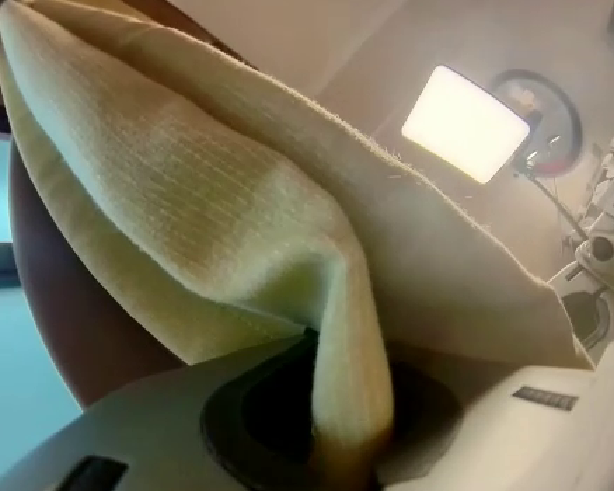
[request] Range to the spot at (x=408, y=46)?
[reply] Around 98.3 centimetres.
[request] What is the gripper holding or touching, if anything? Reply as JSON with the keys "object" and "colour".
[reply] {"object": "cloth", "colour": "cream"}
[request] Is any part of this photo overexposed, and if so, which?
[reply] Yes, the glowing light panel
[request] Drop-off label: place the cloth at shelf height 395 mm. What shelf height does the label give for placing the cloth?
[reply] 395 mm
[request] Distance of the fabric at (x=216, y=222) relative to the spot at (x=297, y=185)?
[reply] Around 4.6 centimetres.
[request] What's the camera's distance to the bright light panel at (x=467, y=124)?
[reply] Around 53.8 centimetres.
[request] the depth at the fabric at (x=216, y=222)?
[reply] Around 10.5 centimetres.
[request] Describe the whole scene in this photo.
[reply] A cream-coloured cloth hangs in folds across the view, with part of it bunched up near a dark opening in the gripper at the bottom. Behind it, a bright rectangular light shines at the upper right against a pale background, with some light-coloured equipment along the right edge. A dark brown surface and a patch of light blue show at the left.
